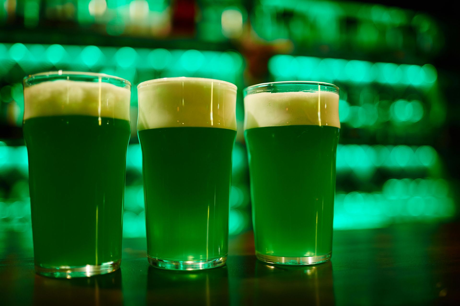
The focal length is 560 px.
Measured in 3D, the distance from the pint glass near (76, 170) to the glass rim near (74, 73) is 7.5 cm.
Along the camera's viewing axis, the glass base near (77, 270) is 41.8 cm out.
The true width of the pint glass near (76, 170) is 7.2 cm.
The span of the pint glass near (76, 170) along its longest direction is 15.5 cm.
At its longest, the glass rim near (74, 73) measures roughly 8.2 cm.
